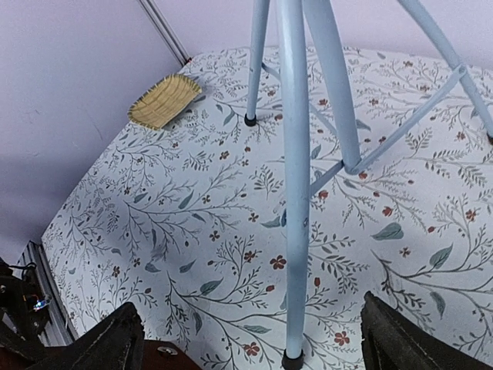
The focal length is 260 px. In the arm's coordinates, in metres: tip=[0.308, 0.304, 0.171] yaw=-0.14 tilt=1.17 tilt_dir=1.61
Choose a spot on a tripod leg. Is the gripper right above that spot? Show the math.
Tripod leg: pixel (424, 18)
Going straight down, the gripper lands at: (317, 341)
Gap right in the picture ≈ 0.146 m
Gap up in the picture ≈ 0.152 m
Picture right, in the arm's axes = (cos(yaw), sin(yaw)) = (cos(-0.14), sin(-0.14)) = (0.990, -0.140)
Picture up, in the arm's axes = (-sin(yaw), cos(yaw)) = (0.140, 0.990)
Move = gap right × picture right + gap up × picture up = 0.146 × (0.990, -0.140) + 0.152 × (0.140, 0.990) = (0.166, 0.130) m
Goal = tip + move = (0.308, 0.304) + (0.166, 0.130) = (0.474, 0.434) m
Distance to move = √(0.166² + 0.130²) = 0.211 m
Lined up (within 0.02 m)? 0.211 ≥ 0.02, so no
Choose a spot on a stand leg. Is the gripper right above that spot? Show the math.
Stand leg: pixel (291, 27)
Going straight down, the gripper lands at: (317, 341)
Gap right in the picture ≈ 0.046 m (measured in the arm's xy plane; from this camera angle, the point appears left of the landing spot)
Gap up in the picture ≈ 0.103 m
Picture right, in the arm's axes = (cos(yaw), sin(yaw)) = (cos(-0.14), sin(-0.14)) = (0.990, -0.140)
Picture up, in the arm's axes = (-sin(yaw), cos(yaw)) = (0.140, 0.990)
Move = gap right × picture right + gap up × picture up = 0.046 × (0.990, -0.140) + 0.103 × (0.140, 0.990) = (0.060, 0.096) m
Goal = tip + move = (0.308, 0.304) + (0.060, 0.096) = (0.368, 0.400) m
Distance to move = √(0.060² + 0.096²) = 0.113 m
Lined up (within 0.02 m)? 0.113 ≥ 0.02, so no
